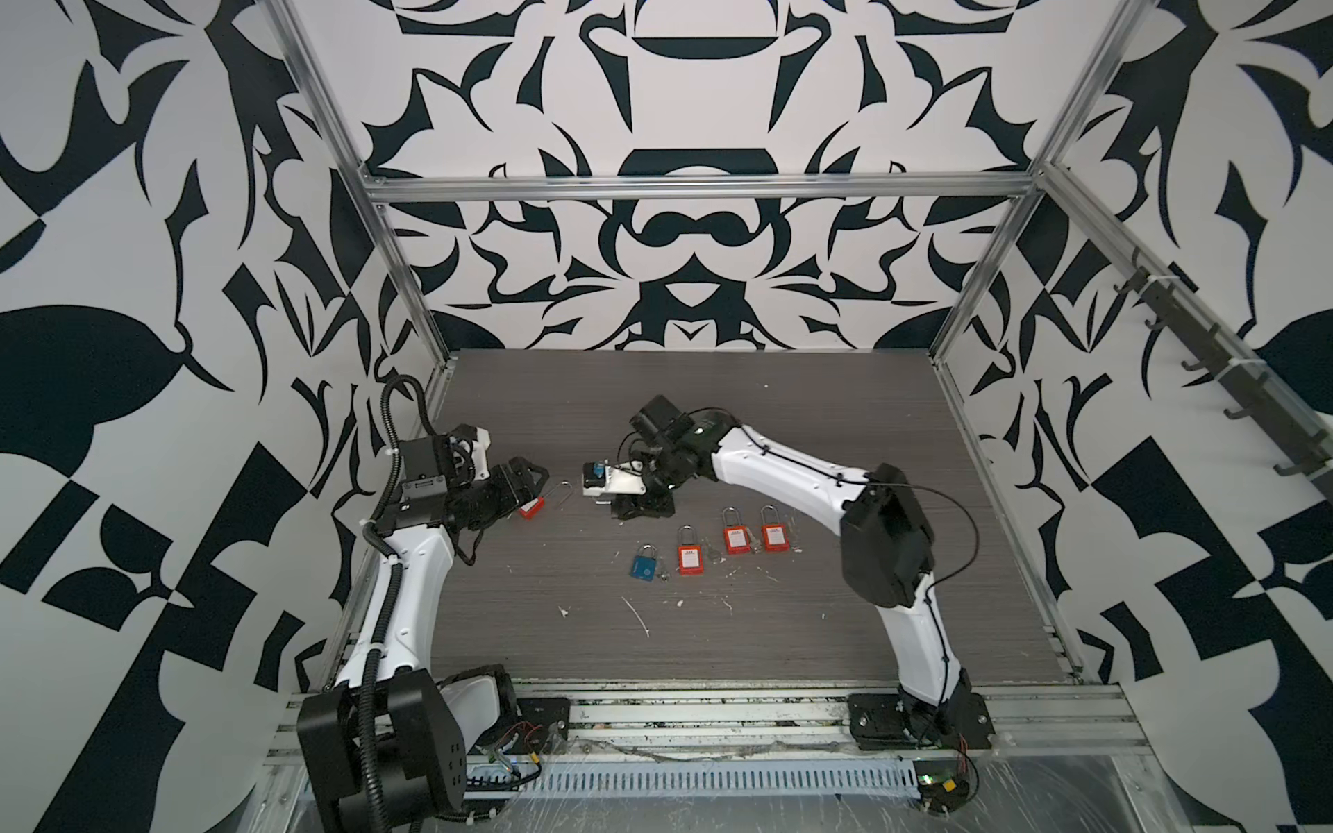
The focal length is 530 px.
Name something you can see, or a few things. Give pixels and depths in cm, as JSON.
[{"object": "blue padlock", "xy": [643, 567], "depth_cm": 89.8}, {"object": "aluminium base rail", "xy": [606, 722], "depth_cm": 76.6}]
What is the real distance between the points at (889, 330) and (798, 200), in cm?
42.3
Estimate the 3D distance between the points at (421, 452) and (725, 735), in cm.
57.0
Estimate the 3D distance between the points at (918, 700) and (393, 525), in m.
0.655
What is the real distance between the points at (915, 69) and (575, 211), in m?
0.620
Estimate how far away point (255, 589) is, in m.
0.720
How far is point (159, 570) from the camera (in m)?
0.579
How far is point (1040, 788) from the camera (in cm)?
70.7
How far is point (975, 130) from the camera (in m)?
0.908
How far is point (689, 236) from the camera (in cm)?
106.1
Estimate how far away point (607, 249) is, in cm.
108.2
